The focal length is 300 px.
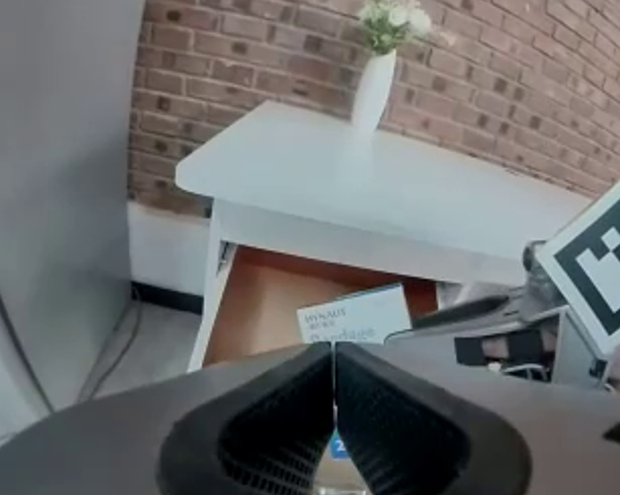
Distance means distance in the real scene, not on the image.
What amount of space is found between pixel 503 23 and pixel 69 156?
112.6 centimetres

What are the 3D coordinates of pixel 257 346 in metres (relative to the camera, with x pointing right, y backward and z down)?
(-0.072, -0.420, 0.137)

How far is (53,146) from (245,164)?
425mm

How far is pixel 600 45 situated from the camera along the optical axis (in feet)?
2.06

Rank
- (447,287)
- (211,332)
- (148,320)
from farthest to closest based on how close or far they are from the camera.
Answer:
(148,320) > (447,287) > (211,332)

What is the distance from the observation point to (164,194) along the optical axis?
0.88 metres

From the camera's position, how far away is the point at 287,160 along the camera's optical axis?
1.158ft

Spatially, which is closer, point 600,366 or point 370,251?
point 600,366

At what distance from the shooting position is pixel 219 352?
1.329ft

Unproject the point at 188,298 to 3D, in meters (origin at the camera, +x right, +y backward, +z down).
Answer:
(-0.421, -1.050, 0.182)

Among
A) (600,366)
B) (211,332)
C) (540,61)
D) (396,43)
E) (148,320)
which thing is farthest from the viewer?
(148,320)

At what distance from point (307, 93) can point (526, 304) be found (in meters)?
0.74

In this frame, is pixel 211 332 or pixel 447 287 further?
pixel 447 287

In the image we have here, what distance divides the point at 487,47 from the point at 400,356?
0.94 metres

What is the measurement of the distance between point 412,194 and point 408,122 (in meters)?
0.53

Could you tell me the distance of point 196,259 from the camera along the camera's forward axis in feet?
3.21

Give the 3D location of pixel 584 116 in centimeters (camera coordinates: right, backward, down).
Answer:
(96.6, -76.7, -42.8)

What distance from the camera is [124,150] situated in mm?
727

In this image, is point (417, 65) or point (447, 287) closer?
point (447, 287)

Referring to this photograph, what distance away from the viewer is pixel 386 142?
0.64m

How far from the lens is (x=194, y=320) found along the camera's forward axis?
106.3cm

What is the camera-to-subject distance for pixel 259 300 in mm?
456

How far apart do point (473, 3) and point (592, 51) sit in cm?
50.9
